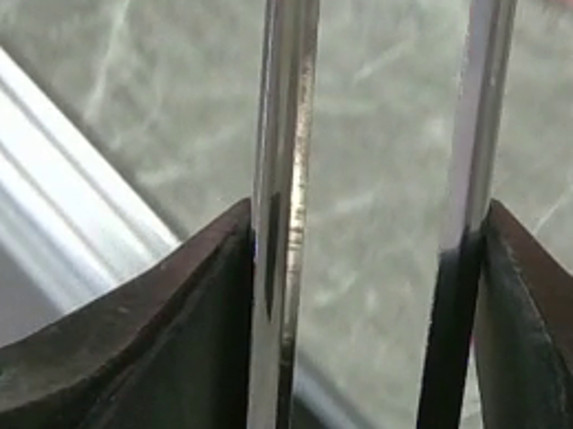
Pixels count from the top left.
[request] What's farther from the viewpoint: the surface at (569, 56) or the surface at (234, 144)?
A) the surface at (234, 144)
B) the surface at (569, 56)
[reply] A)
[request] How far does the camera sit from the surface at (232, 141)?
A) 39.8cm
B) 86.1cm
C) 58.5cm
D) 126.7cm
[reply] A)
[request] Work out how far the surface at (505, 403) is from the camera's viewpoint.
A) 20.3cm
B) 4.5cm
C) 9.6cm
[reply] C)
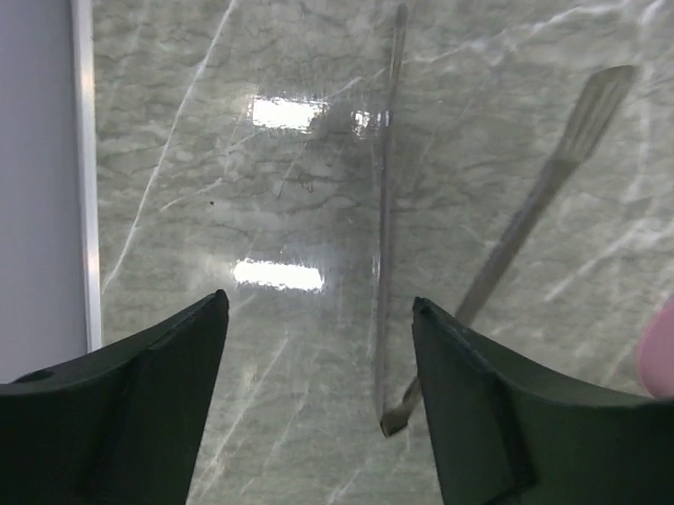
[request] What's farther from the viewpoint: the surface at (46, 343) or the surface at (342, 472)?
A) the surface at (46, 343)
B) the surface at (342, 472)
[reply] B)
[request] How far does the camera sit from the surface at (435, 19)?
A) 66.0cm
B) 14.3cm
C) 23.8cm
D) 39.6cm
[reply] C)
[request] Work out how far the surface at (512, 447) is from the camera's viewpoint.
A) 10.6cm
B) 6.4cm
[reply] B)
